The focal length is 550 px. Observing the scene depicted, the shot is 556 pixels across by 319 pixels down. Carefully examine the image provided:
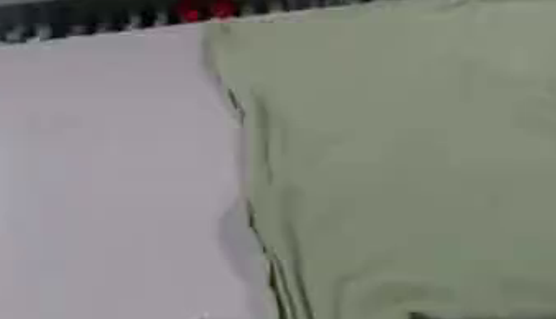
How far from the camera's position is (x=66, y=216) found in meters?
0.316

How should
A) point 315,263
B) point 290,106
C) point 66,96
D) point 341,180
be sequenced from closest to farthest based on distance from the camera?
point 315,263
point 341,180
point 290,106
point 66,96

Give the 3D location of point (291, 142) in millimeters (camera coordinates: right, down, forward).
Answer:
(9, -11, 370)

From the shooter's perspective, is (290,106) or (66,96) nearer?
(290,106)

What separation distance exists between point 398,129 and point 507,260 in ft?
0.464

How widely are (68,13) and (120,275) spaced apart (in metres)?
1.383

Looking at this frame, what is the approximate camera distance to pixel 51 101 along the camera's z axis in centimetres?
46.7

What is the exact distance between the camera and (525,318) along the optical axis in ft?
0.745

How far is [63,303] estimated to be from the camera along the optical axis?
25.2 cm

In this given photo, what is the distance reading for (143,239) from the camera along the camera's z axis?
0.957 ft

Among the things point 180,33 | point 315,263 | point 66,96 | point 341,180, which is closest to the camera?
point 315,263

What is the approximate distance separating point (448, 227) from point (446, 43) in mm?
281

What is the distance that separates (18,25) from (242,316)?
1.433 meters

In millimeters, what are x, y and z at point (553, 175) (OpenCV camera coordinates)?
(160, 9, 314)

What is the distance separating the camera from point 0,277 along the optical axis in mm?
271

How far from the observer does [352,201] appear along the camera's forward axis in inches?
12.02

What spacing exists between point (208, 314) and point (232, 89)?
0.807 ft

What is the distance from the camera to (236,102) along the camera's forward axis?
0.435m

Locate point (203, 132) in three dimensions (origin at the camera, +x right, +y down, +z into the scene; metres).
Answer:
(-0.054, -0.019, 0.397)

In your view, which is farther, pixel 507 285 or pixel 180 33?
pixel 180 33

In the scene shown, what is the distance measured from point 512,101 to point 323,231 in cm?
20.6

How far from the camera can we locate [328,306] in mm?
238

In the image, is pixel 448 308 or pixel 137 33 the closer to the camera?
pixel 448 308
